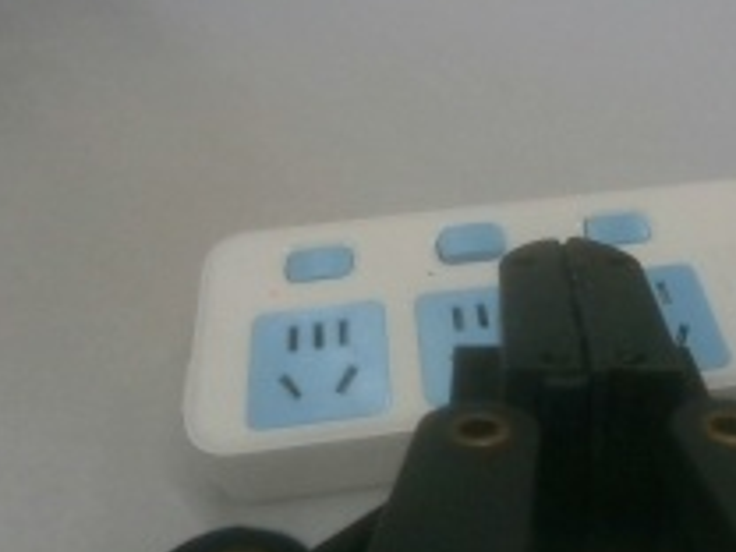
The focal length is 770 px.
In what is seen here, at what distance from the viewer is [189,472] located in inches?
8.40

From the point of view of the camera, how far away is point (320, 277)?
211 millimetres

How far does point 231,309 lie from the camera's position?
20.9cm

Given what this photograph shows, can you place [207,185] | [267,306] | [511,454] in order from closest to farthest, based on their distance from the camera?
1. [511,454]
2. [267,306]
3. [207,185]

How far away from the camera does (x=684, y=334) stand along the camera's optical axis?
185 millimetres

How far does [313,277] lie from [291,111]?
113 millimetres

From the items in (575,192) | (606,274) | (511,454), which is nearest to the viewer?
(511,454)

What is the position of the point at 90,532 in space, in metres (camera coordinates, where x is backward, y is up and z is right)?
(-0.207, -0.064, -0.068)

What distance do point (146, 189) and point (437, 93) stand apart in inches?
4.45

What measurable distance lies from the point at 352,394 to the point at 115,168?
15.4cm

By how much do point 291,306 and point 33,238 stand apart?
4.58 inches

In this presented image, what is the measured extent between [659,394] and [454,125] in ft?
0.73

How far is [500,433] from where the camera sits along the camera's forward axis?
0.236 feet

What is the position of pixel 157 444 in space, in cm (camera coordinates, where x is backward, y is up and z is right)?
(-22.0, -4.5, -5.5)

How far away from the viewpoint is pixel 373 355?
0.19 meters

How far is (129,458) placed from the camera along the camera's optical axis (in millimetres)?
219

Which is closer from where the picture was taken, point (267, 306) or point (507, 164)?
point (267, 306)

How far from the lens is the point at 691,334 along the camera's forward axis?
18.4cm

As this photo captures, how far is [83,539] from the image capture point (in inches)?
8.12

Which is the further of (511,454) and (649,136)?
(649,136)

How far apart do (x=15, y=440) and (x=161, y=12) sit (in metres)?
0.21

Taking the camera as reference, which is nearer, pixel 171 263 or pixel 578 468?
pixel 578 468

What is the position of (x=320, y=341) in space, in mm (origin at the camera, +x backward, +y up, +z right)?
(-198, -16, -11)
